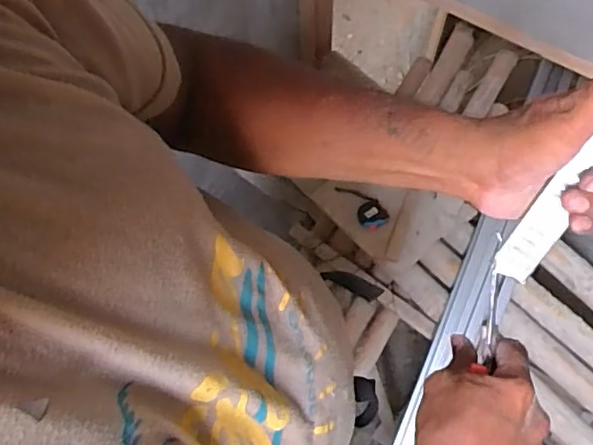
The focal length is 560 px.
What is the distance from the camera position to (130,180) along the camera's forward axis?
268 millimetres

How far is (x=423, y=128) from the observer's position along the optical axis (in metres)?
0.389

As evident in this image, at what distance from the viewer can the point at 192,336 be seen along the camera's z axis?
29.7 cm

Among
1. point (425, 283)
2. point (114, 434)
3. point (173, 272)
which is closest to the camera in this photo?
point (114, 434)

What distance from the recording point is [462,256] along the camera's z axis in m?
1.507

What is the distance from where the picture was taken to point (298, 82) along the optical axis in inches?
16.18

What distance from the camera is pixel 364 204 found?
4.964 ft

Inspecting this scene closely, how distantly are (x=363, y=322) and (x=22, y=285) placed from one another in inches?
55.92

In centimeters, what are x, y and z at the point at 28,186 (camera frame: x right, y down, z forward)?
(-10.4, -1.4, 22.1)

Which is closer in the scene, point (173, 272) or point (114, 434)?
point (114, 434)

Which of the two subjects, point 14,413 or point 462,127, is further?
point 462,127

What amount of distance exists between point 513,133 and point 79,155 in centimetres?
26.3

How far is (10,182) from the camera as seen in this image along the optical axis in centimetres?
21.6

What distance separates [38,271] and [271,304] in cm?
19.2

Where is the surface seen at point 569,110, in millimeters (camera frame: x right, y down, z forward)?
(169, -69, 343)

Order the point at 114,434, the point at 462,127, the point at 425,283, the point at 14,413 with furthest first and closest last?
the point at 425,283 > the point at 462,127 > the point at 114,434 > the point at 14,413

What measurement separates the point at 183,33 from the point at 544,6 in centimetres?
94.2

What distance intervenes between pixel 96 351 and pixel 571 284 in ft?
4.897

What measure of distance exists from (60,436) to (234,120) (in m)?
0.273

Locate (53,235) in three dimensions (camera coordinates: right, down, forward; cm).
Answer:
(-9.6, 0.5, 22.5)

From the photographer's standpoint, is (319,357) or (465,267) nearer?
(319,357)

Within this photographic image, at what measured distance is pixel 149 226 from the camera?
0.271 m

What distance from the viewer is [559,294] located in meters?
1.478
